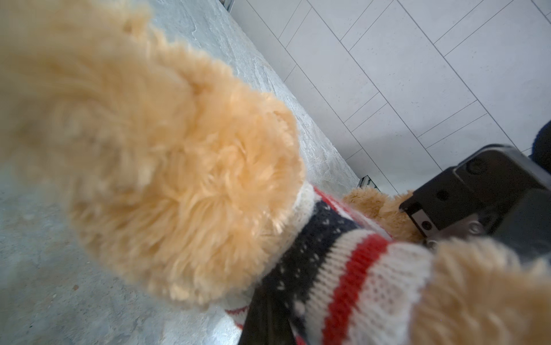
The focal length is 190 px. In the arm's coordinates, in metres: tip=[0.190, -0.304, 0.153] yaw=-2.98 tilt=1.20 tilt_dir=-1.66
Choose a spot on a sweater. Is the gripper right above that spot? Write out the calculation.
Sweater: pixel (352, 263)
Spot straight below the gripper: (264, 295)
Gap right in the image ≈ 0.002 m
Gap up in the image ≈ 0.002 m
Image right, in the arm's axes = (cos(yaw), sin(yaw)) = (cos(-2.98), sin(-2.98)) = (-0.987, -0.161)
Image up, in the arm's axes = (-sin(yaw), cos(yaw)) = (0.161, -0.987)
Move = gap right × image right + gap up × image up = 0.002 × (-0.987, -0.161) + 0.002 × (0.161, -0.987) = (-0.002, -0.002) m
Target = tip + move = (0.190, -0.304) + (-0.002, -0.002) = (0.188, -0.306) m
Length of the move = √((-0.002)² + (-0.002)²) = 0.003 m
Lined up (within 0.02 m)? 0.003 < 0.02, so yes
